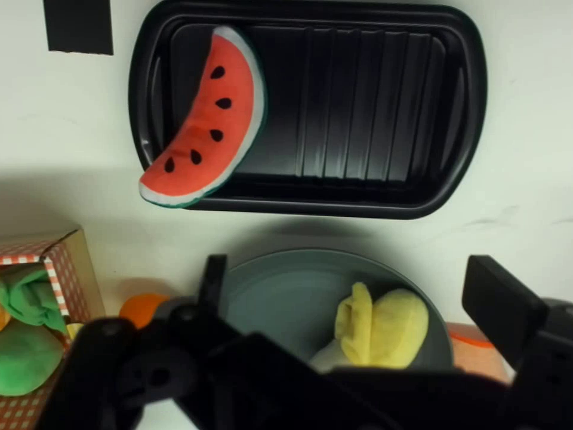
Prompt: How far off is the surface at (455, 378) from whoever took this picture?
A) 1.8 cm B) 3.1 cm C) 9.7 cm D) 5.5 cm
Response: C

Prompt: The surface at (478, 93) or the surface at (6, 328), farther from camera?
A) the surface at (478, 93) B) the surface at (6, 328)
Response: B

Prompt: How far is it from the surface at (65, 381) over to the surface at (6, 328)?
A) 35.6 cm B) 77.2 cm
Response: A

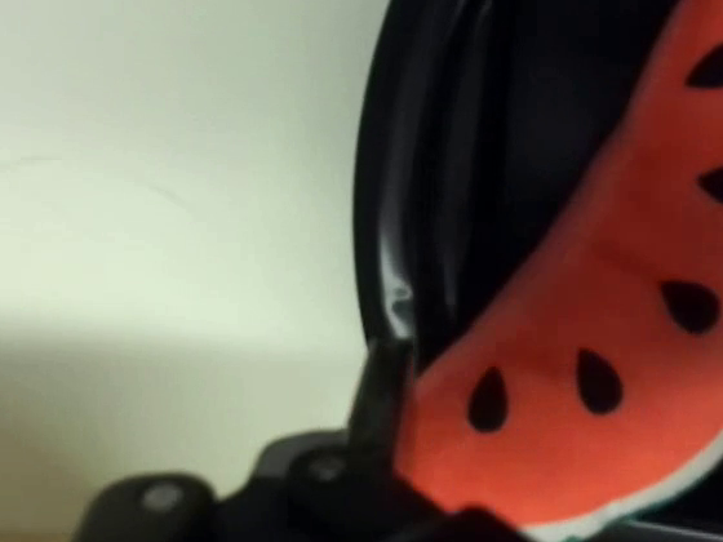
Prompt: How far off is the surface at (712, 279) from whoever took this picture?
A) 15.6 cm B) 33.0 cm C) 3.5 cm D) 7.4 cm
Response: A

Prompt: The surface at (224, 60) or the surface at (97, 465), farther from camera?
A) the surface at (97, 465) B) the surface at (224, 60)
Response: A

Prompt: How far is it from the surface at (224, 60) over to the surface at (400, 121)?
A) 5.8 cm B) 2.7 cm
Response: A

